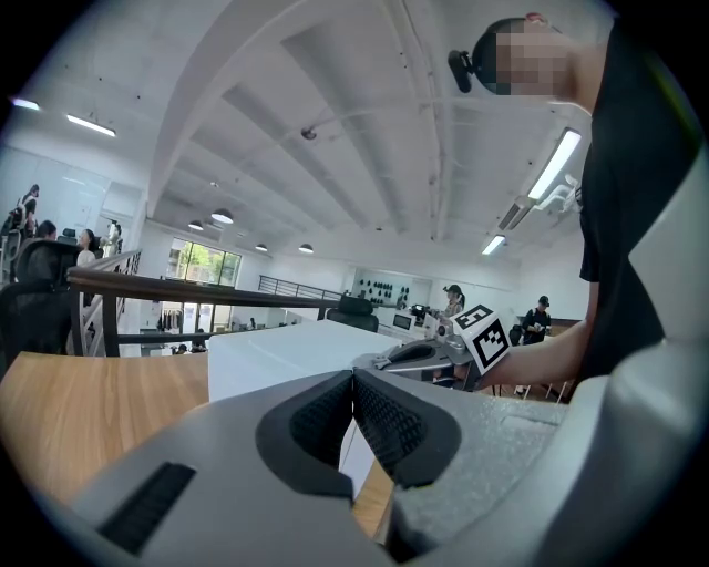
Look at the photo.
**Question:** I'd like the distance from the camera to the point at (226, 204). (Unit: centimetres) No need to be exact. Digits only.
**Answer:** 462

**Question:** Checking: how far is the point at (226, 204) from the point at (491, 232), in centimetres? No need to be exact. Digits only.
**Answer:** 823

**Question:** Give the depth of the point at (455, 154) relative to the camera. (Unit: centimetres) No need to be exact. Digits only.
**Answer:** 200

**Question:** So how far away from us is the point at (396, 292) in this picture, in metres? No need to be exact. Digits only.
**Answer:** 5.85

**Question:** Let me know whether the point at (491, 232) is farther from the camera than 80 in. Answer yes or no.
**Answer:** Yes.

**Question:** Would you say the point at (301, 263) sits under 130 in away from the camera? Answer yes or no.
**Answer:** No.

